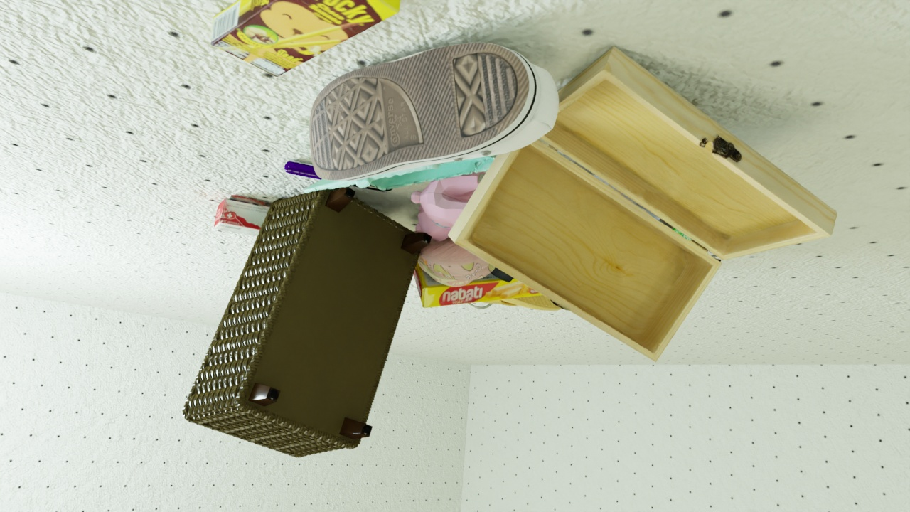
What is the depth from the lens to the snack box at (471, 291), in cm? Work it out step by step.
Opposite edges: (418, 292), (538, 292)
Real size across the line of sight ≈ 18.0 cm
Size in the image = 538 - 418 = 120 px
Focal length ≈ 650 px
Distance from the camera = focal length × real size / size in the image = 650 × 18.0 / 120 = 97.5 cm
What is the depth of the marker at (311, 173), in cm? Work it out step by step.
Opposite edges: (284, 167), (390, 189)
Real size across the line of sight ≈ 13.2 cm
Size in the image = √((390 - 284)² + (189 - 167)²) = 108 px
Distance from the camera = focal length × real size / size in the image = 650 × 13.2 / 108 = 79.4 cm
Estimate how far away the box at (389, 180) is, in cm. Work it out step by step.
Opposite edges: (305, 192), (489, 166)
Real size across the line of sight ≈ 19.8 cm
Size in the image = √((489 - 305)² + (192 - 166)²) = 186 px
Distance from the camera = focal length × real size / size in the image = 650 × 19.8 / 186 = 69.2 cm
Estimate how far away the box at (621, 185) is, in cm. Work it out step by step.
Opposite edges: (588, 66), (821, 237)
Real size across the line of sight ≈ 27.0 cm
Size in the image = √((821 - 588)² + (237 - 66)²) = 289 px
Distance from the camera = focal length × real size / size in the image = 650 × 27.0 / 289 = 60.7 cm
